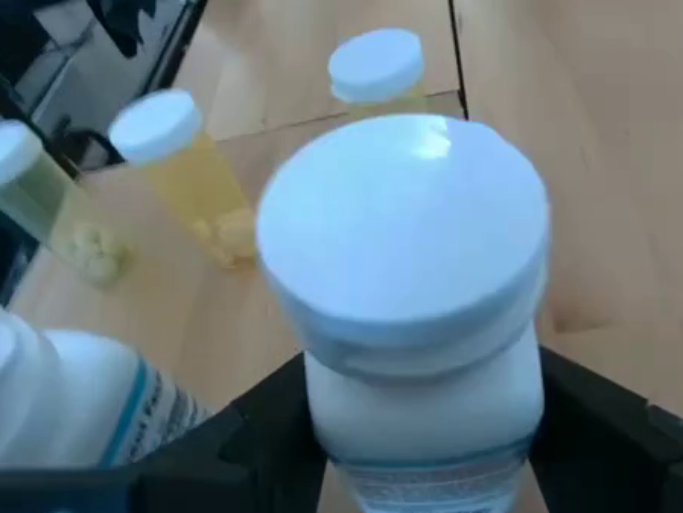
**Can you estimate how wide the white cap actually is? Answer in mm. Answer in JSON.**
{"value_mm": 26}

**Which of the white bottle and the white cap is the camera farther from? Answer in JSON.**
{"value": "white cap"}

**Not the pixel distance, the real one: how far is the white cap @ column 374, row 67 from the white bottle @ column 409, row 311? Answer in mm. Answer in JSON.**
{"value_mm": 96}

